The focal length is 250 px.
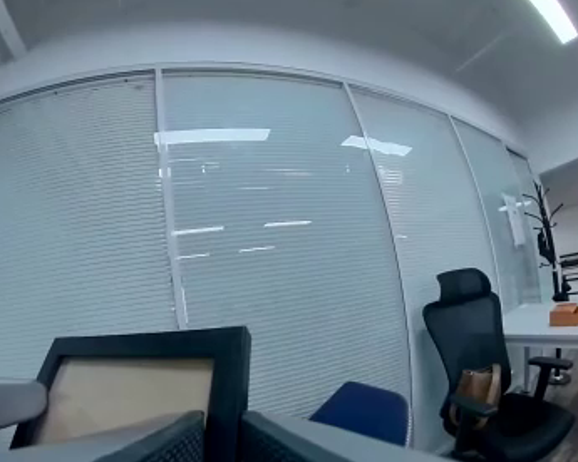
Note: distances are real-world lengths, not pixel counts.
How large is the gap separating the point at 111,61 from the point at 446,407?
235.9 centimetres

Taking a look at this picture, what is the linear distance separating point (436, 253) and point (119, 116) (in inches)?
70.28

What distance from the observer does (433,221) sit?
4.952 ft

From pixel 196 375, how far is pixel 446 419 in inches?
55.86

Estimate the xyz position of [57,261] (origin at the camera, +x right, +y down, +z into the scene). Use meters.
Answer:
(-0.838, 0.077, 0.681)

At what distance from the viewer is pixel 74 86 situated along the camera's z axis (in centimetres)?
90.6

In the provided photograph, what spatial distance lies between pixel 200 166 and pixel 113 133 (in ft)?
1.373

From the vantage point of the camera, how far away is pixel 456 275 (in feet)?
4.125

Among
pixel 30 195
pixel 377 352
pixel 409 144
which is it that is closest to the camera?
pixel 30 195

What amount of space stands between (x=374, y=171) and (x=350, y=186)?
0.699 ft

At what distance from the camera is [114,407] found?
89 millimetres

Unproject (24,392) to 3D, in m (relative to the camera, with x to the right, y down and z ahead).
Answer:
(-0.136, 0.079, 0.067)

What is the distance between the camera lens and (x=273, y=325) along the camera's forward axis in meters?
0.946

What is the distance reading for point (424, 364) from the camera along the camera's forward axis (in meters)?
1.214

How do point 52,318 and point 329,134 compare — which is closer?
point 52,318

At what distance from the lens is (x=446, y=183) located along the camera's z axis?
5.547 feet

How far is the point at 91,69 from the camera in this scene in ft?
3.116

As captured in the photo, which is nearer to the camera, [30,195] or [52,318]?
[52,318]

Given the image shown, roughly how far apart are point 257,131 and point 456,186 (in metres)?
1.440

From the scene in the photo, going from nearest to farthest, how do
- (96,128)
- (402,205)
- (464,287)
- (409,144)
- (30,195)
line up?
1. (30,195)
2. (96,128)
3. (464,287)
4. (402,205)
5. (409,144)

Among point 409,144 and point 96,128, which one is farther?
point 409,144

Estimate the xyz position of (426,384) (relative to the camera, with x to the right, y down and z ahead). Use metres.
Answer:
(0.795, 0.784, 1.189)

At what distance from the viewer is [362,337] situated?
1.095 m
